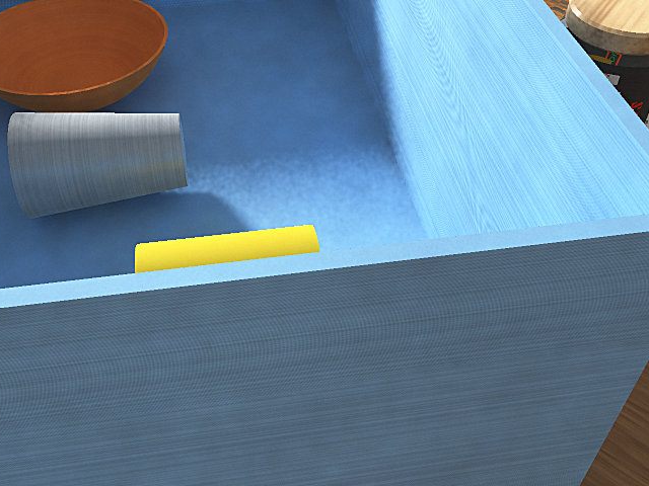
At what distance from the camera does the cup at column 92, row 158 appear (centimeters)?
49.8
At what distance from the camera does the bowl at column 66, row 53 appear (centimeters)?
68.8
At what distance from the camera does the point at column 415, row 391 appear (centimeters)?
26.5
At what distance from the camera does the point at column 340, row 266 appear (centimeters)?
21.2
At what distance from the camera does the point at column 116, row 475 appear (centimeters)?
27.1
